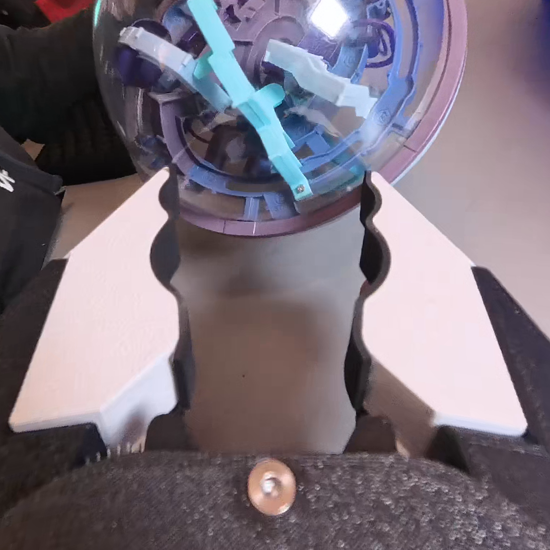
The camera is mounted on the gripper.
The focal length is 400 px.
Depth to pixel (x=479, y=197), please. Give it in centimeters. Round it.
19 cm.
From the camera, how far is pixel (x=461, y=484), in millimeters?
That's 55 mm.
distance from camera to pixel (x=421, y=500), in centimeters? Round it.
5 cm from the camera.
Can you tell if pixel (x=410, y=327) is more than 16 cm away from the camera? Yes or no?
No.
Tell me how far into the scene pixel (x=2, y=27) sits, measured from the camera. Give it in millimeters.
Maybe 369 mm.
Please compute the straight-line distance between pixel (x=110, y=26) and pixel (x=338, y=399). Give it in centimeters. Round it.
Approximately 17 cm.
